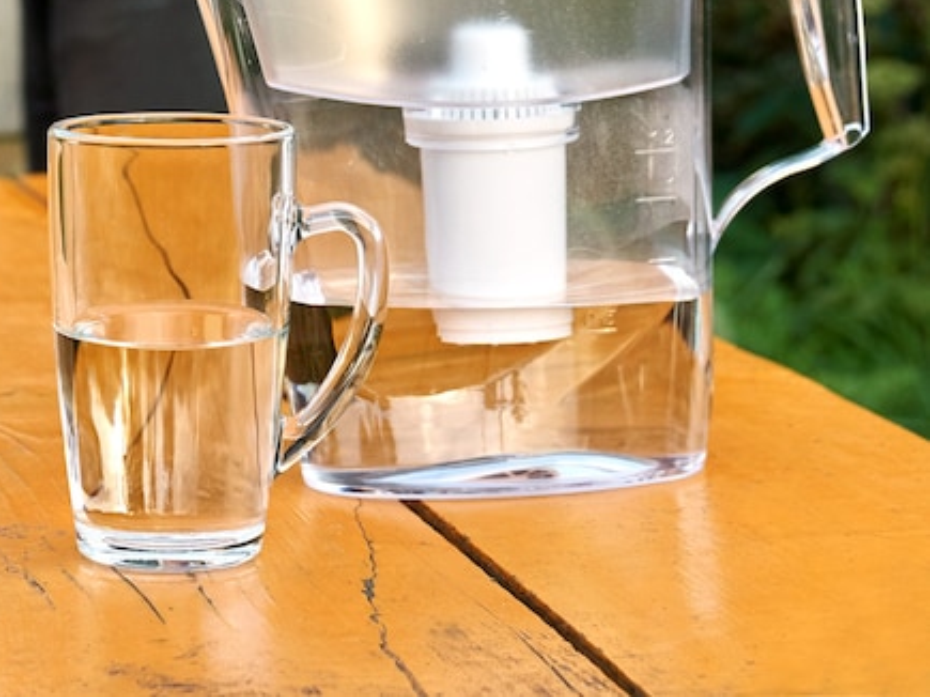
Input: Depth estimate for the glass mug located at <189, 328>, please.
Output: 1.203 meters
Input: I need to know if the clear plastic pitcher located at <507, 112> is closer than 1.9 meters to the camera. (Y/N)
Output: Y
